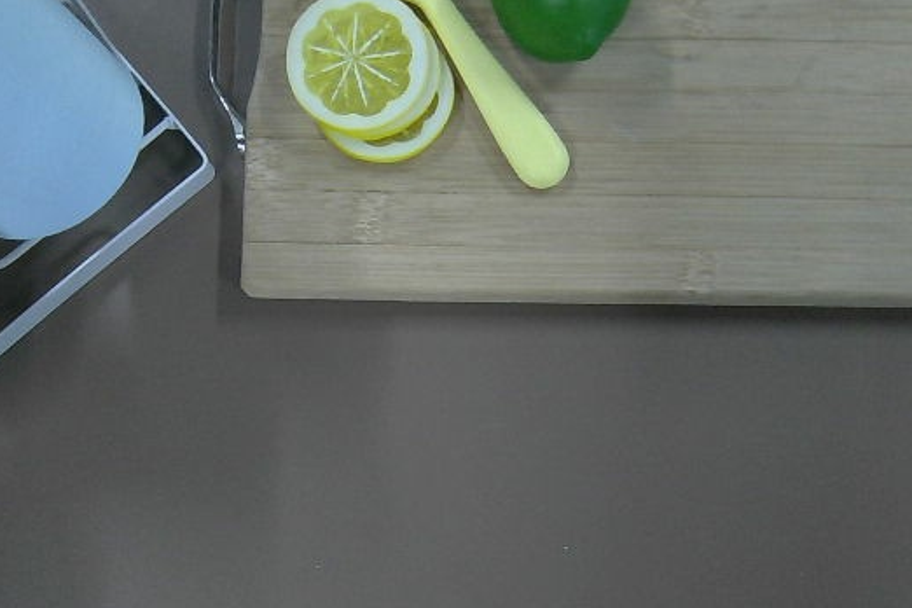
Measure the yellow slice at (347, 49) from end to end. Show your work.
Actual span ≈ 6.3 cm
Edges: (307, 9), (415, 117)
Span in the image = √((415 − 307)² + (117 − 9)²) = 153 px
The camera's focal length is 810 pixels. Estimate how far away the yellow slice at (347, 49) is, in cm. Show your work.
Distance = focal length × actual span ÷ span in the image = 810 × 6.3 ÷ 153 = 33.4 cm
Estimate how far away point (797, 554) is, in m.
0.333
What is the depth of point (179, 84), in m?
0.360
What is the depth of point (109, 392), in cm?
34.8
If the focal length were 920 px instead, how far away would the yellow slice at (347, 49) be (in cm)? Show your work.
Distance = focal length × actual span ÷ span in the image = 920 × 6.3 ÷ 153 = 37.9 cm
